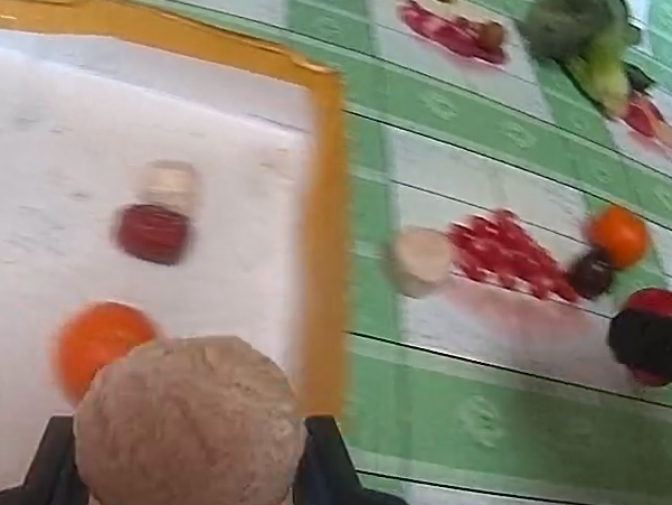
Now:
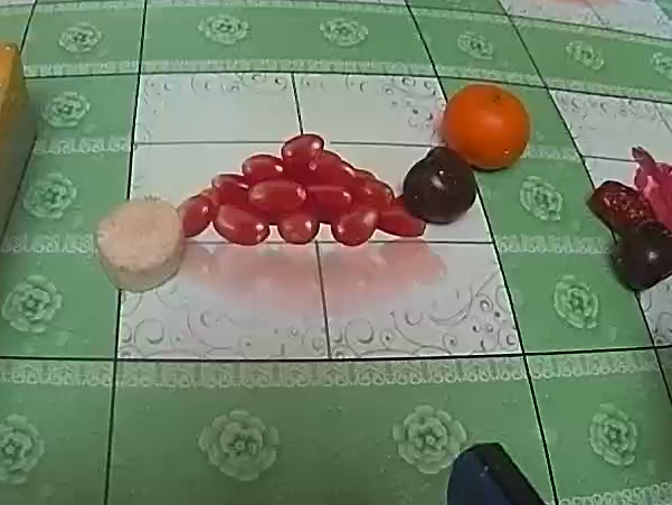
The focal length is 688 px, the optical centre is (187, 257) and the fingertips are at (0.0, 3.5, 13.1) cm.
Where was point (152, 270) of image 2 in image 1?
[433, 284]
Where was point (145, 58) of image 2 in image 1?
[387, 111]
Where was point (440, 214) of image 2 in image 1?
[589, 292]
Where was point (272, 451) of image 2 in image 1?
[502, 429]
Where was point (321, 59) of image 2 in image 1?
[506, 153]
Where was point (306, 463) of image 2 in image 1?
[523, 441]
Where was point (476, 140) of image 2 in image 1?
[615, 245]
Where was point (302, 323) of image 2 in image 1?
[512, 344]
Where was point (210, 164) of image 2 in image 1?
[446, 213]
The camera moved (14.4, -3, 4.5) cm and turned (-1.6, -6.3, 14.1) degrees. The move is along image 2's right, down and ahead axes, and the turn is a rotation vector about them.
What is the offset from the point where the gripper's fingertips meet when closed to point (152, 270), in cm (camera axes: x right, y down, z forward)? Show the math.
In image 1: (433, 284)
Lens distortion: small
Corrected for the turn = (433, 284) rotated by (1.6, 6.3, -14.1) degrees = (518, 193)
Parallax in x = 518 − 152 = 366 px
Pixels from centre = 518 − 187 = 331 px
Depth = (focal length × move right − pixels from centre × move ahead) / parallax = (688 × 14.4 − 331 × 4.5) / 366 = (9907.2 − 1489.5) / 366 = 8417.7 / 366 = 23.0 cm
Right of the camera = (x − centre x) × depth / focal length = (152 − 187) × 23.0 / 688 = -1.2 cm
Down from the camera = (y − centre y) × depth / focal length = (270 − 257) × 23.0 / 688 = 0.4 cm
Offset = (right, down, depth) − fingertips = (-1.2, 0.4, 23.0) − (0.0, 3.5, 13.1) = (-1.2, -3.1, 9.9) cm
Between the fingers? no
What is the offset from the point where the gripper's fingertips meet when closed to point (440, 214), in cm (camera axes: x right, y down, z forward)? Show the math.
In image 1: (589, 292)
Lens distortion: too large to triangulate
Depth by eye ≈ 23.4 cm
Right of the camera ≈ 9.1 cm
Down from the camera ≈ -1.5 cm
Offset = (right, down, depth) − fingertips = (9.1, -1.5, 23.4) − (0.0, 3.5, 13.1) = (9.1, -5.0, 10.3) cm
Between the fingers? no
